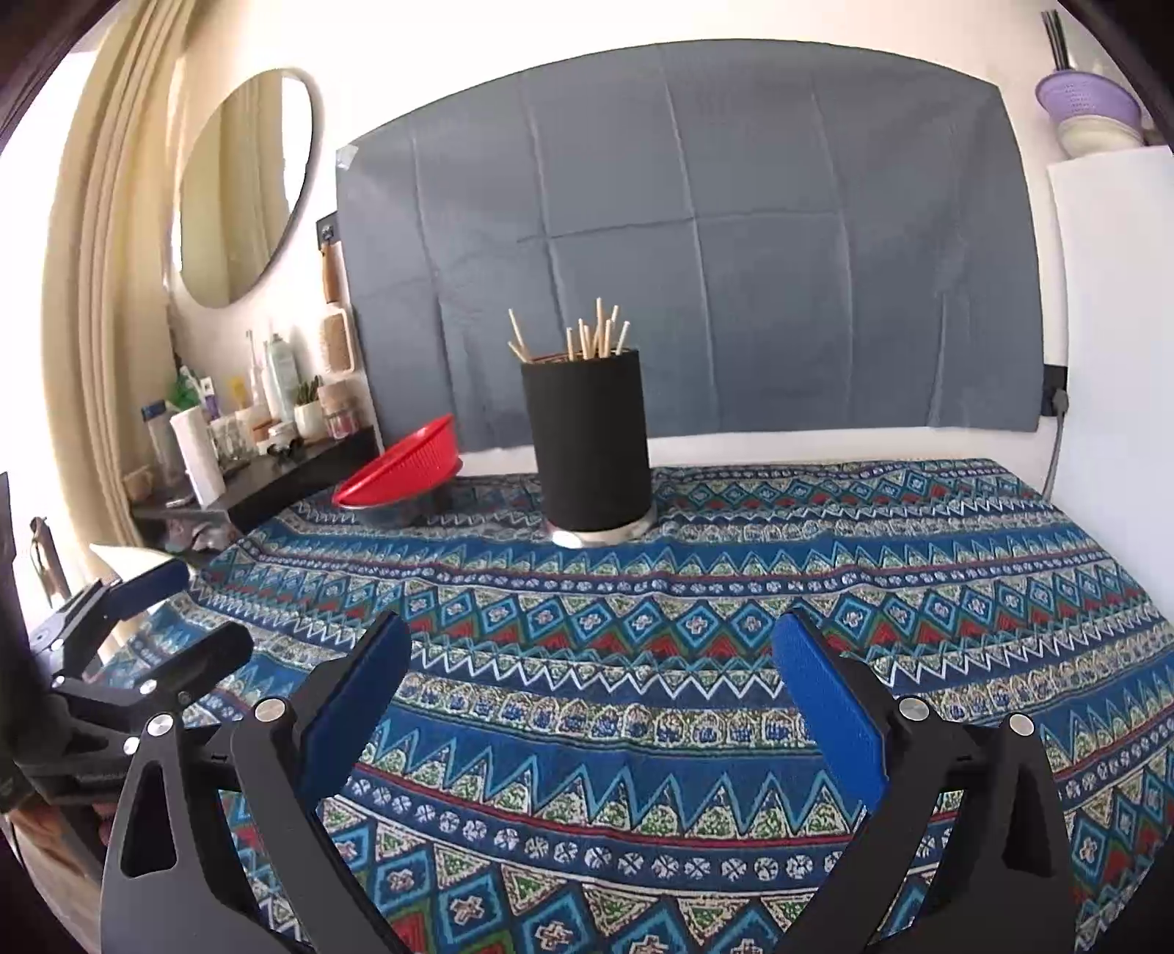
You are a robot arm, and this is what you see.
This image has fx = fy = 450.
The breadth of the black cylindrical holder is about 99 mm.
The physical length of the black cylindrical holder comes to roughly 150 mm.
The picture puts the red colander at a depth of 462 mm.
The z-distance from the camera to the black cylindrical holder is 366 mm.
